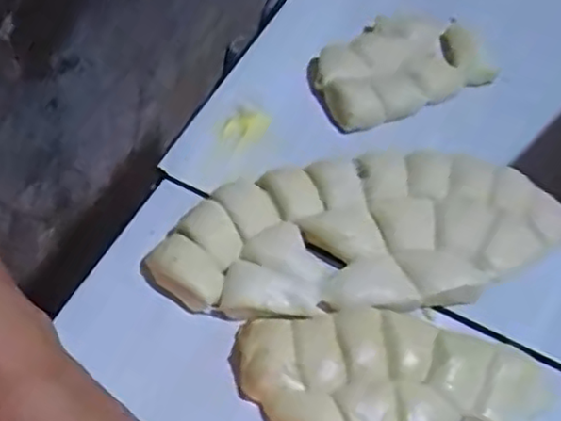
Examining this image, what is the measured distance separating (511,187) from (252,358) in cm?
23.0

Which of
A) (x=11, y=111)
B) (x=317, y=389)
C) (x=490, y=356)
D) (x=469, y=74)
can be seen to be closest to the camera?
(x=317, y=389)

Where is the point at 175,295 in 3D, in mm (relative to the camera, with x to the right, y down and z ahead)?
(-67, 54, 402)

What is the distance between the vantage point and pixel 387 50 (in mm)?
558

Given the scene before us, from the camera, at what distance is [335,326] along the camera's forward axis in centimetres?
39.8

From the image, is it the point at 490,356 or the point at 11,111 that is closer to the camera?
the point at 490,356

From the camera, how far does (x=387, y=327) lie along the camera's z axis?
404 mm

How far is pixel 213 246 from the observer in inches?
16.20

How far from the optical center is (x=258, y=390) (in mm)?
366

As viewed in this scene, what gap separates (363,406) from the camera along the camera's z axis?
1.198 feet

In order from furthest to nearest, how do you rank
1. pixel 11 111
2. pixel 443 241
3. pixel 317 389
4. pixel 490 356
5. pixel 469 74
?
pixel 11 111 → pixel 469 74 → pixel 443 241 → pixel 490 356 → pixel 317 389

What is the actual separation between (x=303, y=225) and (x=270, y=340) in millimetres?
88

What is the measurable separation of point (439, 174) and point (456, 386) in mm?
154

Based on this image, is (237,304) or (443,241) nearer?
(237,304)

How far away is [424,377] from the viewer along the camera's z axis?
38.6 cm

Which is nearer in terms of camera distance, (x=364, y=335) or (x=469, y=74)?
(x=364, y=335)

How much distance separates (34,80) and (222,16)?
757mm

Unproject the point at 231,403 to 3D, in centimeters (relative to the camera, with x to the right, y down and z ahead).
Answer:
(-3.3, 12.9, 41.8)

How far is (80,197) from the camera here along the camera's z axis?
3.521 ft

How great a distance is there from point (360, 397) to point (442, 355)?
61mm

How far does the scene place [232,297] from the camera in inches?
15.72

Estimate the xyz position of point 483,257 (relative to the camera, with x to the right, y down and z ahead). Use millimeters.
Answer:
(133, 33, 442)

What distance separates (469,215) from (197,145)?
0.195m
